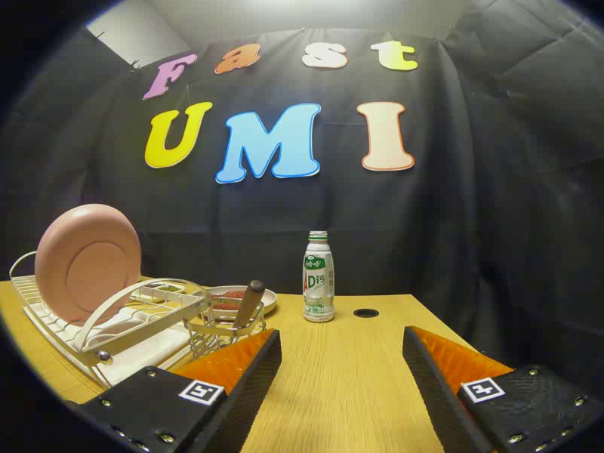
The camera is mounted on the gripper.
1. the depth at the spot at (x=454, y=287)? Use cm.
64 cm
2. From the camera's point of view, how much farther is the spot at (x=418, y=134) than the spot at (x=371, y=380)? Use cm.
49 cm
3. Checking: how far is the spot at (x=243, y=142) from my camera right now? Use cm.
80 cm
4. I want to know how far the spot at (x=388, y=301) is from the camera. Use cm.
54 cm
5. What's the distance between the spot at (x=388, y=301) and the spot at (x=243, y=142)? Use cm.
72 cm
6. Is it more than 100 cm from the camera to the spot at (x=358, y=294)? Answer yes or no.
No
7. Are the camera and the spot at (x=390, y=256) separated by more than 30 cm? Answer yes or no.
Yes
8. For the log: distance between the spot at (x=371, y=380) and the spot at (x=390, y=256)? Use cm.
51 cm
